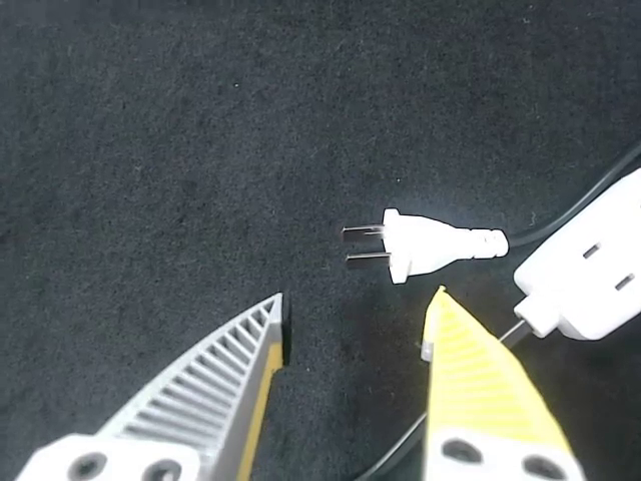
How much farther into the scene does the spot at x=481, y=35 lie than the white outlet socket at x=587, y=266 in cm? No need to be exact.
Answer: 4 centimetres
Out of the loose two-prong plug at x=426, y=246 and the spot at x=502, y=380, which one is the farther away?
Answer: the loose two-prong plug at x=426, y=246
What's the distance to the spot at x=610, y=432 from the camera position in cm? No need to be exact.
Answer: 14 centimetres
Give me the depth of the spot at x=252, y=268. Report lengths in cm. No need to be exact.
Answer: 17 centimetres
The spot at x=323, y=390 and the spot at x=215, y=131: which is further from the camera?
Answer: the spot at x=215, y=131
Please report the distance between the lens and the spot at x=400, y=328. Report lengths in cm. No need to be exact.
Answer: 15 centimetres
